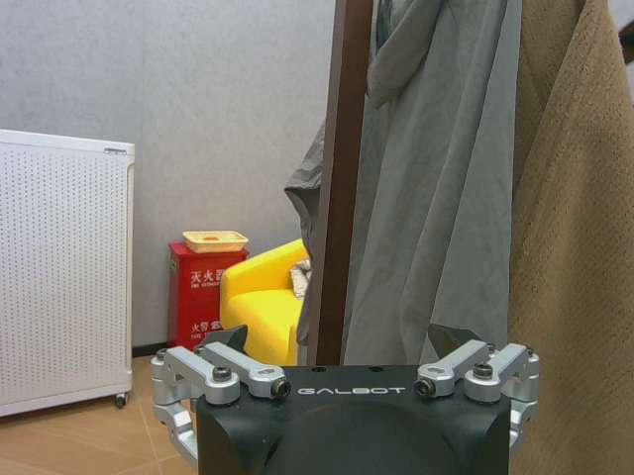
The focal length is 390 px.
- What's the depth of point column 275, row 204 in this frame?
- About 2.09 m.
- Depth to point column 241, row 138, please.
- The depth is 1.92 m.
- Depth ordering question: point column 289, row 72 in front of point column 201, row 31 relative to the camera? Yes or no?
- No
- Now determine: point column 185, row 157 or point column 16, row 340, which is farther from the camera?
- The farther one is point column 185, row 157.
